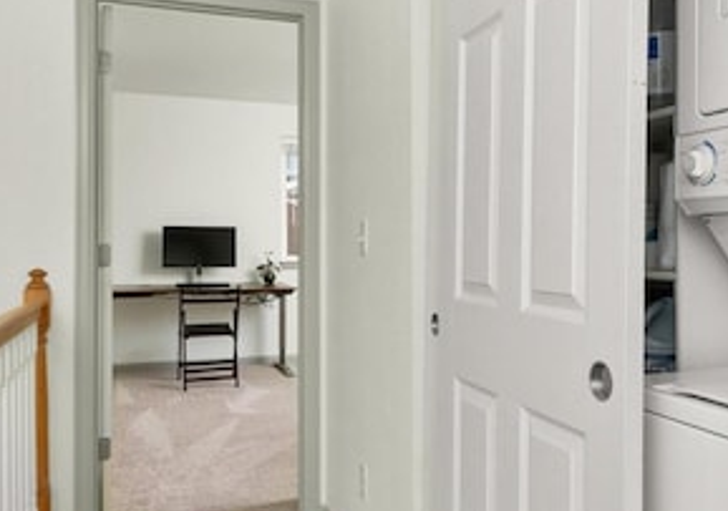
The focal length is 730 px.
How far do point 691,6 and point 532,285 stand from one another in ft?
1.86

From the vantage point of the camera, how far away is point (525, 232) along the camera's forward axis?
143 centimetres

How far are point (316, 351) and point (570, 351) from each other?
1979 millimetres

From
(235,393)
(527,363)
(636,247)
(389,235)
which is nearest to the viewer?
(636,247)

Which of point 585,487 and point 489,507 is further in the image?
point 489,507

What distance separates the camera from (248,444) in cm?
436

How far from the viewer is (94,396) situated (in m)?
2.97

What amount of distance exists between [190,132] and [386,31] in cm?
481

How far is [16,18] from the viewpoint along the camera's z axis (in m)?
2.91

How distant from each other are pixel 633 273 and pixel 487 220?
1.79ft

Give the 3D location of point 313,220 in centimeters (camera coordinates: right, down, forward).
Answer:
(-20, -15, 315)

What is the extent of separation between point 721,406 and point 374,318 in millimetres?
1560

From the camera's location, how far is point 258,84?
6.28m

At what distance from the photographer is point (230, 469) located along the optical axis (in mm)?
3873

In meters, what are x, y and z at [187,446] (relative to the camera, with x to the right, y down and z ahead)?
(-1.00, 1.11, 4.34)

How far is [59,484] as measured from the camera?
2.91m

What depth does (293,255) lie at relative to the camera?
7.11m

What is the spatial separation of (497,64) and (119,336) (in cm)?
604

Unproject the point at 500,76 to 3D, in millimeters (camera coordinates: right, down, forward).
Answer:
(297, -381, 1555)

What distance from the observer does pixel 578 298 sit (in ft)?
4.08

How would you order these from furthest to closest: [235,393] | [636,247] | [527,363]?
[235,393] > [527,363] > [636,247]

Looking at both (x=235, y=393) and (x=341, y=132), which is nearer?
(x=341, y=132)
